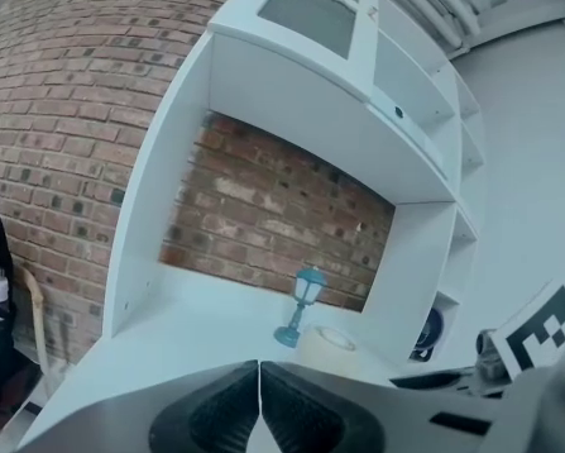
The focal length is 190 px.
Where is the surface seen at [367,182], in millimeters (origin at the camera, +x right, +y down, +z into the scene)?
(287, -153, 645)

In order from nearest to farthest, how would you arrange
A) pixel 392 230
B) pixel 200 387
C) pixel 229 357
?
pixel 200 387 < pixel 229 357 < pixel 392 230

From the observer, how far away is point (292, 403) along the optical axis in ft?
0.211

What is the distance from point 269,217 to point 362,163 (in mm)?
319

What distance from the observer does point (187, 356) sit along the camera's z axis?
0.774 feet

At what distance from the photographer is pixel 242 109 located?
0.464m

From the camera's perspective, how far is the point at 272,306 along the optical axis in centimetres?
52.8

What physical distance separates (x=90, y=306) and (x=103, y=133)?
0.542 metres

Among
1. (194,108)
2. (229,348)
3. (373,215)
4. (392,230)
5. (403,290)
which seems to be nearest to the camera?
(229,348)

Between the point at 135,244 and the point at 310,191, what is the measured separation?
21.61 inches

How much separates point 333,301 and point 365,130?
0.593 metres

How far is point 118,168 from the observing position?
17.29 inches

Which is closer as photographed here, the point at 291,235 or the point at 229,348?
the point at 229,348

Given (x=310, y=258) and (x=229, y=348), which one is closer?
(x=229, y=348)

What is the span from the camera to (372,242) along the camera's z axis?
785mm

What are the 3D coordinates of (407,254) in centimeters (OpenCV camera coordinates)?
(41.7, 8.0, 58.7)

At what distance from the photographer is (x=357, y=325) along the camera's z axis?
640 mm

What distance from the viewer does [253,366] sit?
0.085m

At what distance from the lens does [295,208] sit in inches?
25.50

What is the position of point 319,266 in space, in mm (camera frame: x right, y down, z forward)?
(136, 142, 687)

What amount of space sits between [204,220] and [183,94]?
1.148 ft

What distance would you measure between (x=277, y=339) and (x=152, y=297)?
12.70 inches

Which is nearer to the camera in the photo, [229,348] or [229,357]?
[229,357]
